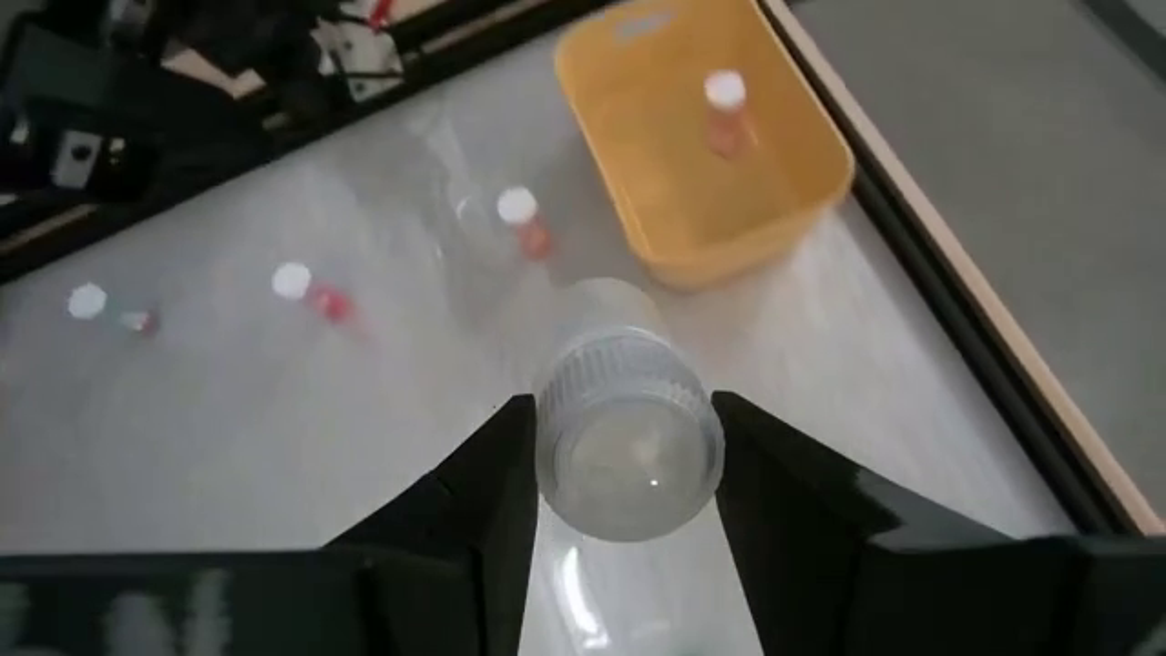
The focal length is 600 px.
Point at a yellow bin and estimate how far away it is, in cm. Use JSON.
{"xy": [718, 212], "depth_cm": 44.0}
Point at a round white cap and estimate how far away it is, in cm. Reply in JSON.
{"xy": [294, 274], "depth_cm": 42.7}
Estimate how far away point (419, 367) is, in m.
0.449
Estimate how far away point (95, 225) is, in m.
0.546
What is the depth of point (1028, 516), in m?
0.343
